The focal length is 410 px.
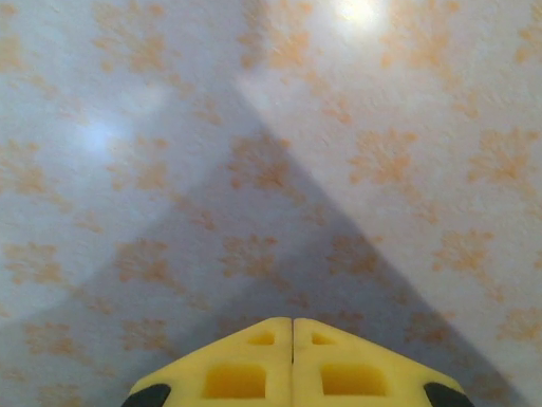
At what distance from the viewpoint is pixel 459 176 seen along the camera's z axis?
31.6 centimetres

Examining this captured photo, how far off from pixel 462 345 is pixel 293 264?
20.5cm

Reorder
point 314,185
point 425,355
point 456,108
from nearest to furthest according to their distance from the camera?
1. point 456,108
2. point 314,185
3. point 425,355

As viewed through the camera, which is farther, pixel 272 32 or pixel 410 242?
pixel 410 242

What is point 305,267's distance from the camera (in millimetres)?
367

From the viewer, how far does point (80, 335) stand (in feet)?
1.365

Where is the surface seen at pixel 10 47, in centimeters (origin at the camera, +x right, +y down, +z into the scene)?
(-17.0, -10.2, 27.2)

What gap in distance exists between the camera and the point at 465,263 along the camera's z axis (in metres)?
0.362

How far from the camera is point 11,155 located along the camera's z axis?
315mm

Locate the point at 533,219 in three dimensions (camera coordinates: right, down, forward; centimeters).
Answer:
(22.1, 1.4, 33.5)

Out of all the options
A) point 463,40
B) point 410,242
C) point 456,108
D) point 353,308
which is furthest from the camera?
point 353,308

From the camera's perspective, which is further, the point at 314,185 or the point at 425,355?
the point at 425,355

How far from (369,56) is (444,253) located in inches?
7.40

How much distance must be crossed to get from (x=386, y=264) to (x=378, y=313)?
0.196 ft

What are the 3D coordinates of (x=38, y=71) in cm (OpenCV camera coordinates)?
(-15.6, -8.9, 28.0)

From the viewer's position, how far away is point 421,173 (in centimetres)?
31.5

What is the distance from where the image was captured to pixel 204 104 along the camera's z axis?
290 millimetres

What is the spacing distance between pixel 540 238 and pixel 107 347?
0.419 m

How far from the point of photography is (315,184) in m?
0.323

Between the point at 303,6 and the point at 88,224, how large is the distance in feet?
0.787

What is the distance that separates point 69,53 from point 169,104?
0.232 feet

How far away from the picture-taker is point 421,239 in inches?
13.72

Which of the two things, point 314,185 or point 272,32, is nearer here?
point 272,32
